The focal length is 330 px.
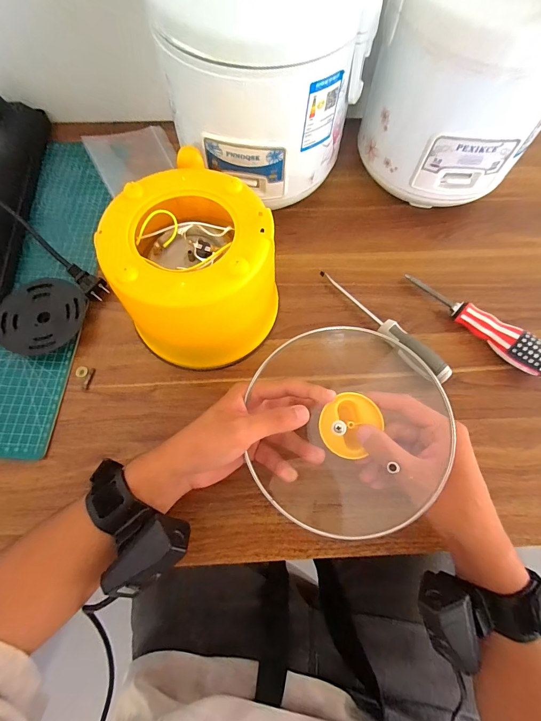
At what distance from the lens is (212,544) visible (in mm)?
310

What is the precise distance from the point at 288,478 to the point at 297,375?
0.124 meters

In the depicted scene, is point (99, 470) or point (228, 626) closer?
point (99, 470)

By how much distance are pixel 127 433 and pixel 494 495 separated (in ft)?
1.231

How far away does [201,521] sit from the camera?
31.4cm

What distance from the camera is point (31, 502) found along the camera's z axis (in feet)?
1.066

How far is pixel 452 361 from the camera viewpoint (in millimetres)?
377

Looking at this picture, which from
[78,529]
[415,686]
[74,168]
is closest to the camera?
[78,529]

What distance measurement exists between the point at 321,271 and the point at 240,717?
1.468ft

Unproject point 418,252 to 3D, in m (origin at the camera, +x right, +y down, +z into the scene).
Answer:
(0.193, -0.141, 0.434)

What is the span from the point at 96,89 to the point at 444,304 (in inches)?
31.35

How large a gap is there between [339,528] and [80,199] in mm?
521

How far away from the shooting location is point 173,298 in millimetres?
277

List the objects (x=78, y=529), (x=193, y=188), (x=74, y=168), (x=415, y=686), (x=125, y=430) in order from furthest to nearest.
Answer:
(x=74, y=168) → (x=415, y=686) → (x=125, y=430) → (x=193, y=188) → (x=78, y=529)

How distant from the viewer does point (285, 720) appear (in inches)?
11.53

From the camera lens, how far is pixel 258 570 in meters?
0.486

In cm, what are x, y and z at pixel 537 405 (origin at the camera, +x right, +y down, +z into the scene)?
(29.1, 4.9, 36.2)

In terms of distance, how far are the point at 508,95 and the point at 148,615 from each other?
707 millimetres

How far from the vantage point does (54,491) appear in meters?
0.329

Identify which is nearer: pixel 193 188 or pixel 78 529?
pixel 78 529

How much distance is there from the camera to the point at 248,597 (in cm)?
44.4

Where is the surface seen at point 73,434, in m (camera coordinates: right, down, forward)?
(-0.205, 0.077, 0.346)

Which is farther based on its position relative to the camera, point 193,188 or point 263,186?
point 263,186
